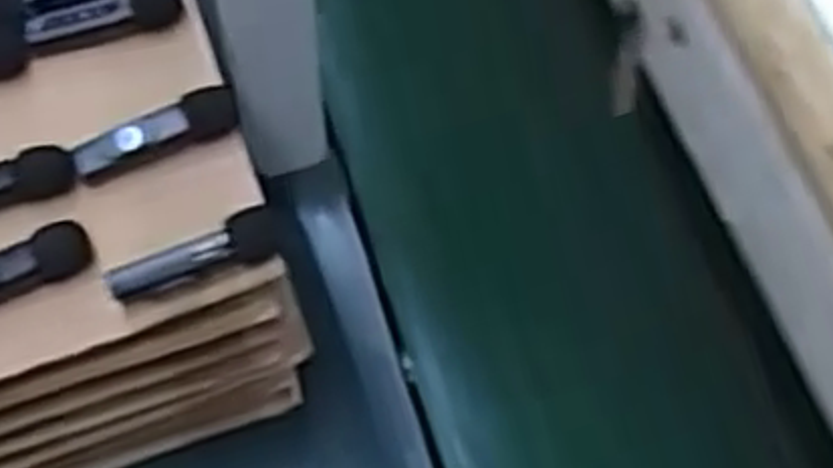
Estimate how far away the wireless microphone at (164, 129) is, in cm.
53.9
